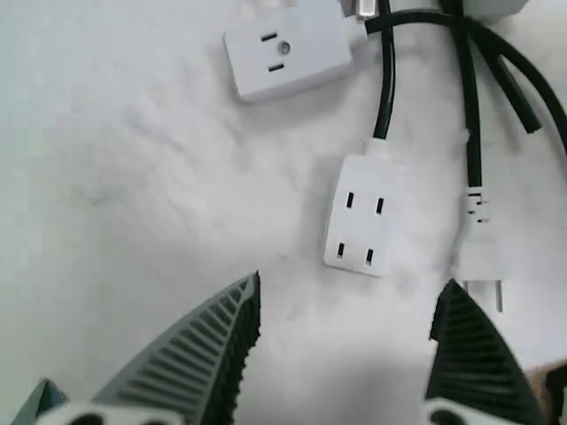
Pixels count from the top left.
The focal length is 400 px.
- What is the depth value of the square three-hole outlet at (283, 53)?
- Roughly 166 mm.
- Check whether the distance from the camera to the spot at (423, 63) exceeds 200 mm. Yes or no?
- No.
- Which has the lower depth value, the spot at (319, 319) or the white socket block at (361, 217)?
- The white socket block at (361, 217).
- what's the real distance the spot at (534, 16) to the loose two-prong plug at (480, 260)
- Roughly 98 mm.
